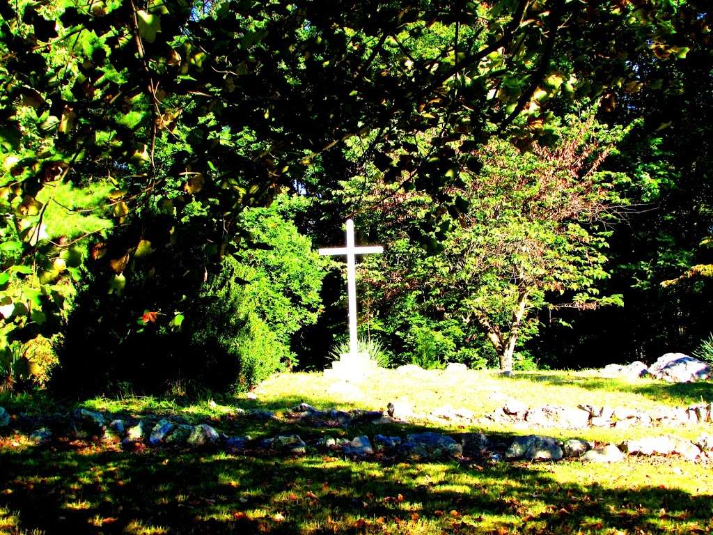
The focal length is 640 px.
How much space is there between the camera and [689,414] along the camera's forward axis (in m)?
7.82

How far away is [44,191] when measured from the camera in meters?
1.67

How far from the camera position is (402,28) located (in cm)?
269

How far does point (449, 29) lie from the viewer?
51.4ft

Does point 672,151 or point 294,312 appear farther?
point 672,151

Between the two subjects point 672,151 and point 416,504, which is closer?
point 416,504

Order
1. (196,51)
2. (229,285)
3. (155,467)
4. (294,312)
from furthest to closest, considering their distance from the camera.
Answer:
(294,312), (229,285), (155,467), (196,51)

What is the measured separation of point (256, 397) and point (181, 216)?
23.2 ft

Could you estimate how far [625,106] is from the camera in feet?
60.3

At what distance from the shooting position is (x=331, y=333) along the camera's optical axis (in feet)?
59.9

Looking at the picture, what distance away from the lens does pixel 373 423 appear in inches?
295

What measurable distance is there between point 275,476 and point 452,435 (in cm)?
242

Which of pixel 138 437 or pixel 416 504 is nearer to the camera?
pixel 416 504

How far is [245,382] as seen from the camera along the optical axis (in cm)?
970

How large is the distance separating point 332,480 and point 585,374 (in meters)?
9.17

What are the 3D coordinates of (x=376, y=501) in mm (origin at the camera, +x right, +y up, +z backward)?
(131, -1546, -4262)

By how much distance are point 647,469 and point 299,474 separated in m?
3.02

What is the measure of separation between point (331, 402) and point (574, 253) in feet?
31.6

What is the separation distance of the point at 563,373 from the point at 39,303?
40.8 feet

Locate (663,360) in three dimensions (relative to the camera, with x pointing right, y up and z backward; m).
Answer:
(6.04, -1.82, -12.64)

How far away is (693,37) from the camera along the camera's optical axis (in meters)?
3.27

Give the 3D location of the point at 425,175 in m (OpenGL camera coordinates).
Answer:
(0.30, 0.40, -2.81)

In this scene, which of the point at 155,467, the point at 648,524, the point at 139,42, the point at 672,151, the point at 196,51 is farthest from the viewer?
the point at 672,151
